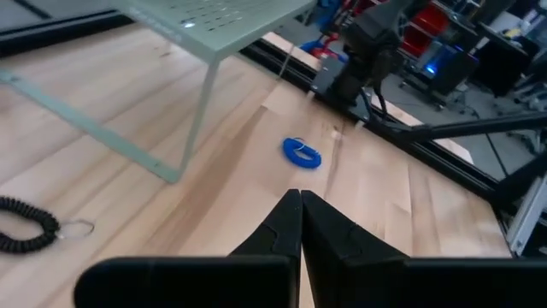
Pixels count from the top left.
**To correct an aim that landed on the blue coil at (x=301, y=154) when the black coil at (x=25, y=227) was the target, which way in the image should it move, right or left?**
Left.

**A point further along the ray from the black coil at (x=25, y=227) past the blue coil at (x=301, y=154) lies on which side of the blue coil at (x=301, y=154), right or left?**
Right.

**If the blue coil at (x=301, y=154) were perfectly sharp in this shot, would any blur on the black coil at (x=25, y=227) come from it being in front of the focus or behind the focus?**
In front of the focus.

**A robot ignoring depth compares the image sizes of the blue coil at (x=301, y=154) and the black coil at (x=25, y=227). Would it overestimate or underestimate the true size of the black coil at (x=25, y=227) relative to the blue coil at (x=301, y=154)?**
Overestimate.

